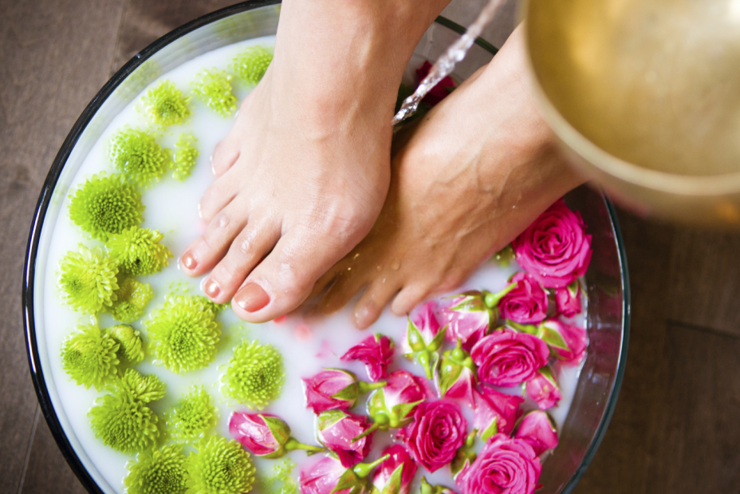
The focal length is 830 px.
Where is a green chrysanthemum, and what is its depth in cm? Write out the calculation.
Pixel: (183, 333)
Edge pixels: (172, 296), (195, 368)
Apparent size = sqrt((195 - 172)^2 + (368 - 296)^2) = 76 px
Physical size ≈ 4.2 cm
Depth = focal length * physical size / apparent size = 830 * 4.2 / 76 = 45.9 cm
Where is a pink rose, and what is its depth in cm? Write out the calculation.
Pixel: (554, 247)
Edge pixels: (545, 287), (564, 201)
Apparent size = sqrt((564 - 545)^2 + (287 - 201)^2) = 88 px
Physical size ≈ 5.3 cm
Depth = focal length * physical size / apparent size = 830 * 5.3 / 88 = 50.0 cm
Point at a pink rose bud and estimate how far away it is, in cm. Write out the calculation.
Pixel: (265, 435)
Edge pixels: (230, 422), (321, 451)
Apparent size = sqrt((321 - 230)^2 + (451 - 422)^2) = 96 px
Physical size ≈ 5.3 cm
Depth = focal length * physical size / apparent size = 830 * 5.3 / 96 = 45.8 cm
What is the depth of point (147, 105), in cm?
49.0
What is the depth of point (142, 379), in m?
0.46
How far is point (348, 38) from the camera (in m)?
0.44
